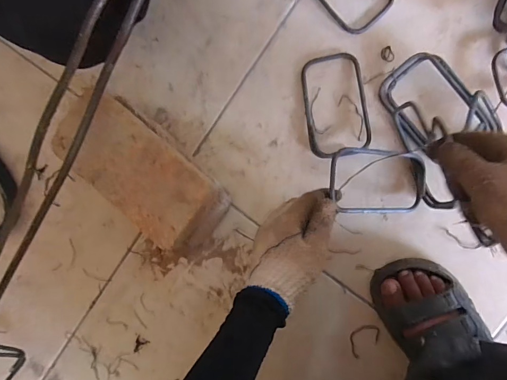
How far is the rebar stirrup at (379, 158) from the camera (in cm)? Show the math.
Edge pixels: (329, 181), (425, 181)
Actual size ≈ 12.3 cm
Apparent size = 425 − 329 = 96 px
Focal length ≈ 350 px
Distance from the camera = focal length × actual size / apparent size = 350 × 12.3 / 96 = 44.8 cm
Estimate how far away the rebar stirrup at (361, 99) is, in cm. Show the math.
Edge pixels: (314, 57), (332, 157)
Actual size ≈ 14.2 cm
Apparent size = √((332 − 314)² + (157 − 57)²) = 102 px
Distance from the camera = focal length × actual size / apparent size = 350 × 14.2 / 102 = 48.7 cm
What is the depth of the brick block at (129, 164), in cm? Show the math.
Edge pixels: (69, 108), (211, 237)
Actual size ≈ 26.3 cm
Apparent size = √((211 − 69)² + (237 − 108)²) = 192 px
Distance from the camera = focal length × actual size / apparent size = 350 × 26.3 / 192 = 47.9 cm
